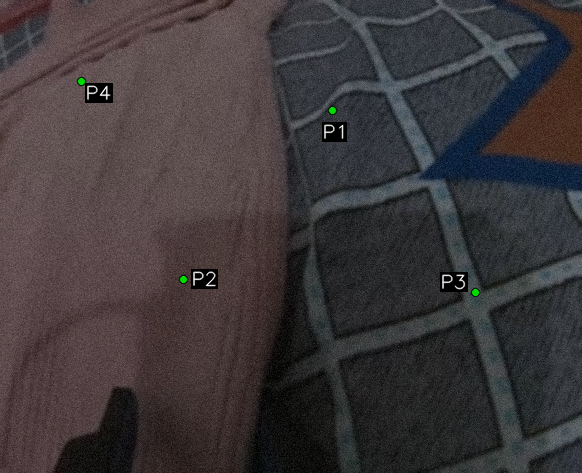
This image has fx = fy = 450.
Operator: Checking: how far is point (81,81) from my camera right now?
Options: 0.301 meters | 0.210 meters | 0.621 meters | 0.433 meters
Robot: 0.210 meters
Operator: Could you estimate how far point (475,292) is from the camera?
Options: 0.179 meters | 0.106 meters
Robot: 0.106 meters
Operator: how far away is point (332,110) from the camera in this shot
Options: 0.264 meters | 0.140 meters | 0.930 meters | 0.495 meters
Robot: 0.140 meters
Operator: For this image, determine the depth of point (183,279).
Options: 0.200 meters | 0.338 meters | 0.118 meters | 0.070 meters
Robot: 0.118 meters
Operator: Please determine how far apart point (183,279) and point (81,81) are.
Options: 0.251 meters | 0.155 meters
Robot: 0.155 meters
